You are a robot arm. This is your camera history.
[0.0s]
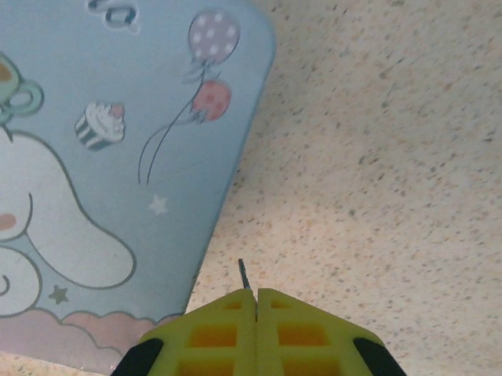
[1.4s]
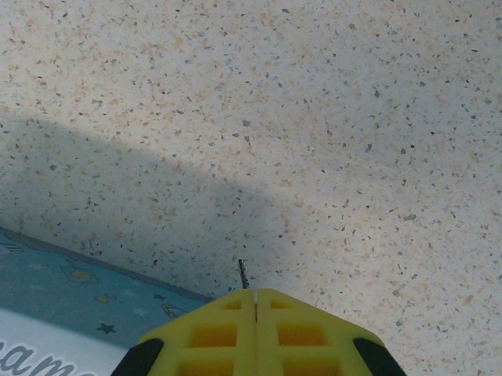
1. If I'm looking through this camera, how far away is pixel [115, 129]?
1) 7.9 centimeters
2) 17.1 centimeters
2)
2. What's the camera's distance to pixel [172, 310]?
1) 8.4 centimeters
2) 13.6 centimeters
2)
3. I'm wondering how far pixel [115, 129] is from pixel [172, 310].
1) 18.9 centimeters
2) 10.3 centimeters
2)
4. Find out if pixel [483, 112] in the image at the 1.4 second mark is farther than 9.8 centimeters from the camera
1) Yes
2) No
1)
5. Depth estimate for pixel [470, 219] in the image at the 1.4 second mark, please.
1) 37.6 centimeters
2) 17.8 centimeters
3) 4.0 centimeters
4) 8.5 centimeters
2)
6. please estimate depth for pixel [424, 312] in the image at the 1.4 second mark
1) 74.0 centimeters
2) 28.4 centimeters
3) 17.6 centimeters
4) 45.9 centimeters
3)
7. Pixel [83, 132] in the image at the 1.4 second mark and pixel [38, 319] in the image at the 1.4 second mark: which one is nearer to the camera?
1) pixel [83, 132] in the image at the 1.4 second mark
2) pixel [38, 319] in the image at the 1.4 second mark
2)
